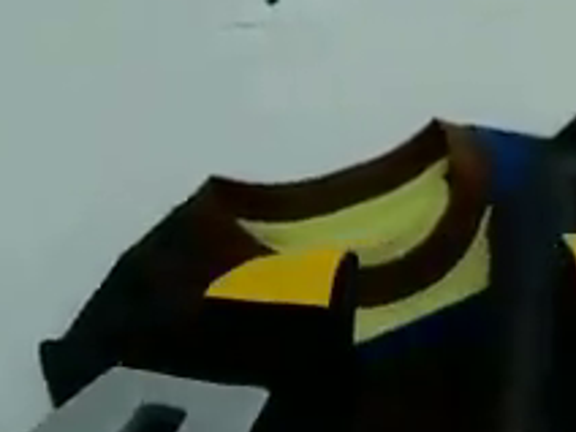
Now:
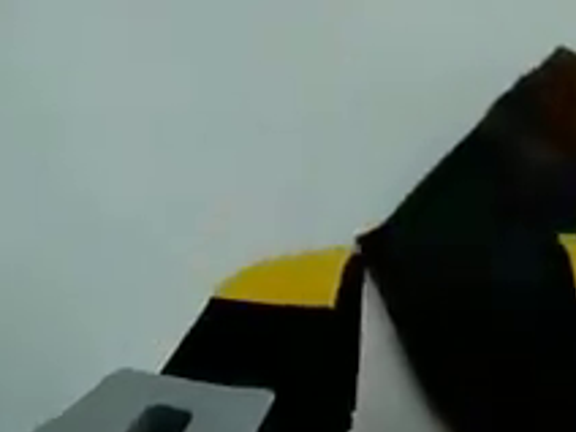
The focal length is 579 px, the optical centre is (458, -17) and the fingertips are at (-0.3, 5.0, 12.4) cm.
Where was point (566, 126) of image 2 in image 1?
[220, 251]
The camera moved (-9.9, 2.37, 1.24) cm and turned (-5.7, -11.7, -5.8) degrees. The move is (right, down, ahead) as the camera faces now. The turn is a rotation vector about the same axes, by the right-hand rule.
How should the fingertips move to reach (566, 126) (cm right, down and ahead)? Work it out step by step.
In image 1: (220, 251)
Lens distortion: too large to triangulate
Depth ~ 20.8 cm
Right of the camera ~ 4.0 cm
Down from the camera ~ 5.3 cm
Offset = (right, down, depth) - fingertips = (4.0, 5.3, 20.8) - (-0.3, 5.0, 12.4) = (4.3, 0.3, 8.4) cm
Between the fingers? no
